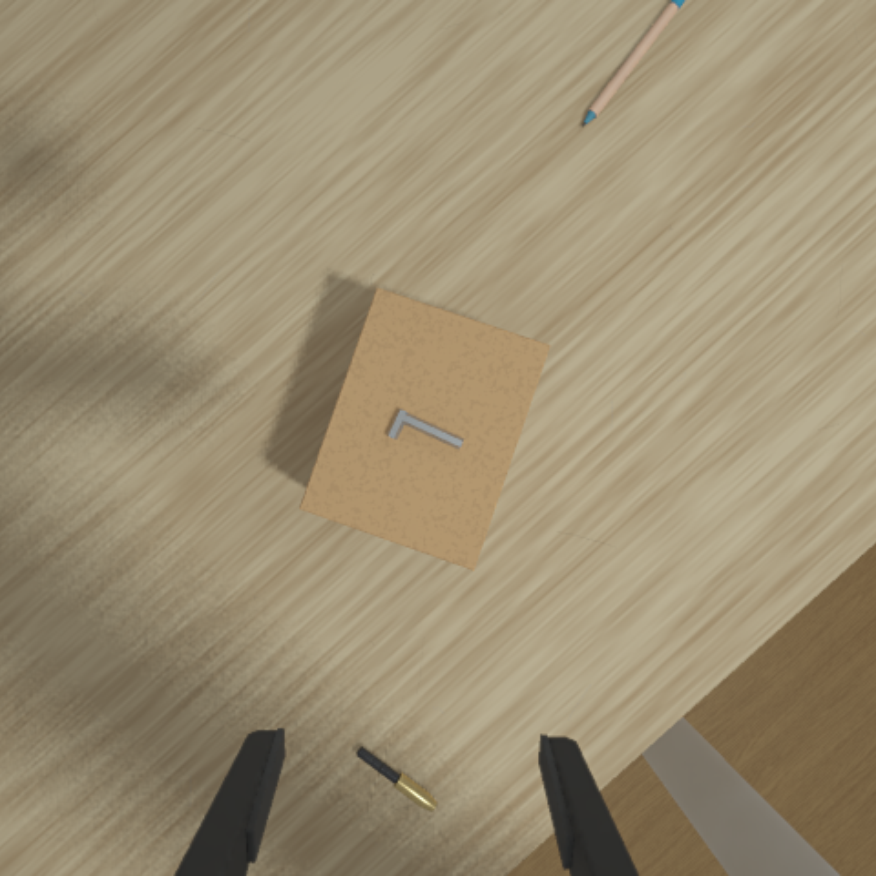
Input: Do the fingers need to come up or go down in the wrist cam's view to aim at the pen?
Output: Go up.
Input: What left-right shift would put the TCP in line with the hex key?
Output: 0.2 cm to the right or so.
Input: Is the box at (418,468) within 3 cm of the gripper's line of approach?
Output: yes
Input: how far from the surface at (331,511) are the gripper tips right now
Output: I'd put it at 21.8 cm.
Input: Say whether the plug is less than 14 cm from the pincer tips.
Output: no
